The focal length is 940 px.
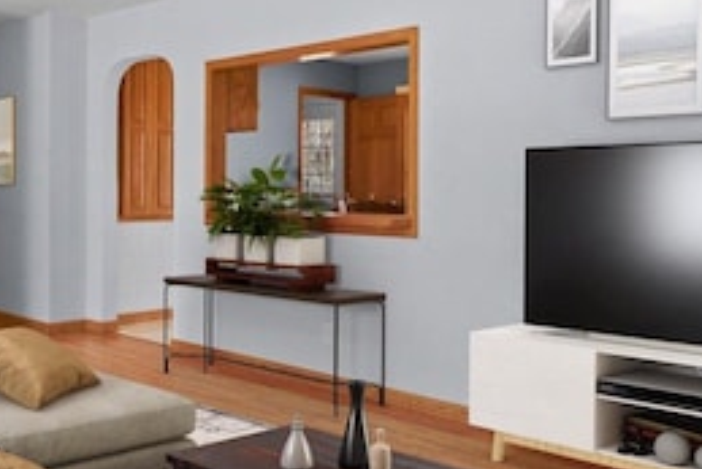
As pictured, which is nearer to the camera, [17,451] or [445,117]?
[17,451]

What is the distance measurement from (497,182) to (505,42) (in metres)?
0.69

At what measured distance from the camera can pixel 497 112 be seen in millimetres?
4702

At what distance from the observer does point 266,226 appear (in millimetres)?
5642

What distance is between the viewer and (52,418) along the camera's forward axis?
3097 millimetres

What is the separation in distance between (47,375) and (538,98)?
2.59 meters

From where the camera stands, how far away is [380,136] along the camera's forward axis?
899cm

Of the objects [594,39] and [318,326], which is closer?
[594,39]

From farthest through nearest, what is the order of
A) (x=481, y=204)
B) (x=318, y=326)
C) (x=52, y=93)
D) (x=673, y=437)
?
(x=52, y=93) → (x=318, y=326) → (x=481, y=204) → (x=673, y=437)

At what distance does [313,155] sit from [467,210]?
4.33 m

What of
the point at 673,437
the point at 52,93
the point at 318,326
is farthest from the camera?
the point at 52,93

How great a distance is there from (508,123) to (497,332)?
1063 millimetres

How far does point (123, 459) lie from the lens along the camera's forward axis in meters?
3.23

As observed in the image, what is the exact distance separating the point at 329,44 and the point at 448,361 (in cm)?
196

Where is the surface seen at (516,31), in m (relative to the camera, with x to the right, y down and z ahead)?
(0.79, -0.98, 4.62)

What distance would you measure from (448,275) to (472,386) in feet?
2.87

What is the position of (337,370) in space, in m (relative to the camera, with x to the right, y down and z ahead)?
(-0.09, 0.78, 5.49)

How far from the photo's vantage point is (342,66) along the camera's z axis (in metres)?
8.98

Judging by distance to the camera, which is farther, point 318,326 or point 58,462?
point 318,326

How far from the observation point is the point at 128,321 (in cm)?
788

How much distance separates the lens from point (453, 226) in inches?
194

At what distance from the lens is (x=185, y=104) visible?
649 cm

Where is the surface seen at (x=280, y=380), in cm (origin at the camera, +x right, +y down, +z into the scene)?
(-44, 89, 575)
